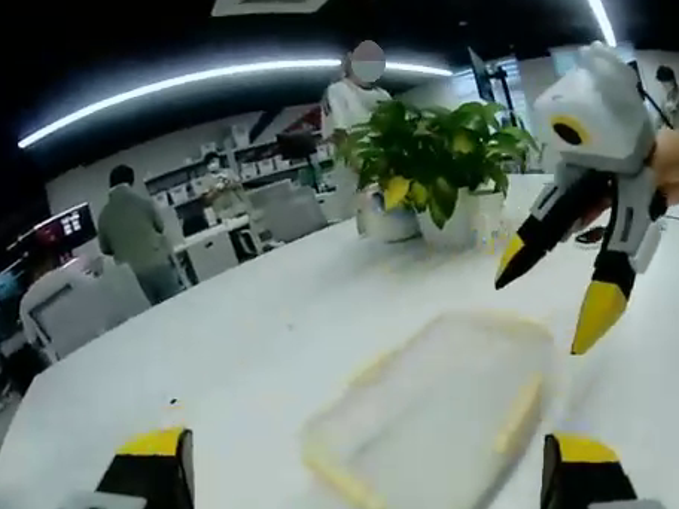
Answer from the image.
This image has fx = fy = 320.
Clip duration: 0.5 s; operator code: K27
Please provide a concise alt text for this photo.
A gripper's view of a clear rectangular container on a tabletop, with leafy plants and people in a room behind it.
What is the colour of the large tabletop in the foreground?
White
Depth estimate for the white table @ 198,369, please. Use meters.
Approx. 0.41 m.
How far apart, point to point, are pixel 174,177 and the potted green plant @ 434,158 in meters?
Approx. 5.29 m.
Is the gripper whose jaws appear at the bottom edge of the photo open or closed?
The gripper is open.
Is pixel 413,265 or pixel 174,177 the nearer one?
Pixel 413,265.
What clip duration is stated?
0.5 s
